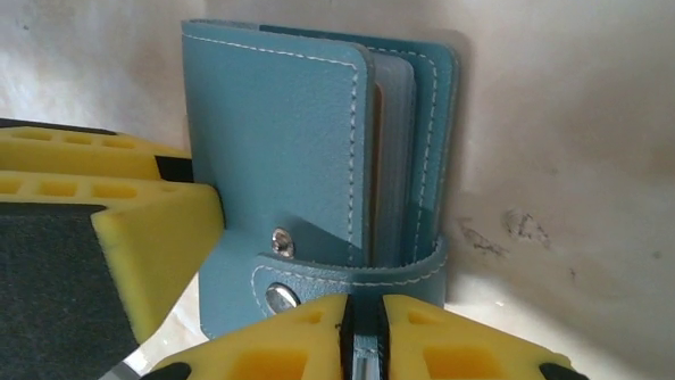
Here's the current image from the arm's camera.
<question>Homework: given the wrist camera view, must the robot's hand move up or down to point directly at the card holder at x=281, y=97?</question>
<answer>up</answer>
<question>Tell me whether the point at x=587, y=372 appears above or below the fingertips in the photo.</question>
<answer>below</answer>
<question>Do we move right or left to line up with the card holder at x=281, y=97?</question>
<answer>left</answer>
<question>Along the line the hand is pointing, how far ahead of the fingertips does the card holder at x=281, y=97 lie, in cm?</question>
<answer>2.7 centimetres</answer>
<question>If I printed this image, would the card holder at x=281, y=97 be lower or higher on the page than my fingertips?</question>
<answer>higher</answer>
